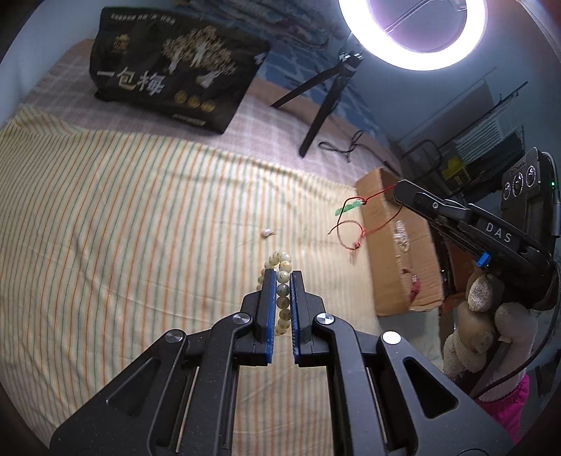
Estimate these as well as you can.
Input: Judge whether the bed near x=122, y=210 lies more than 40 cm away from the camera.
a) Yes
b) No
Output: b
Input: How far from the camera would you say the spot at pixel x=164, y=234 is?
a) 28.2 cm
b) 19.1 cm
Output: b
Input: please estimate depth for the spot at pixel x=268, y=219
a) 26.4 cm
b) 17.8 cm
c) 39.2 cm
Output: a
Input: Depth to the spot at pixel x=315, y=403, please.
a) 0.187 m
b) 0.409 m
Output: a
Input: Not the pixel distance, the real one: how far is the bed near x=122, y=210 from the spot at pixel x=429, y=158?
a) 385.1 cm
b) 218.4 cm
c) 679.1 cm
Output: b
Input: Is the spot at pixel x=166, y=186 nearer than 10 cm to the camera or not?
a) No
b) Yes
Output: a
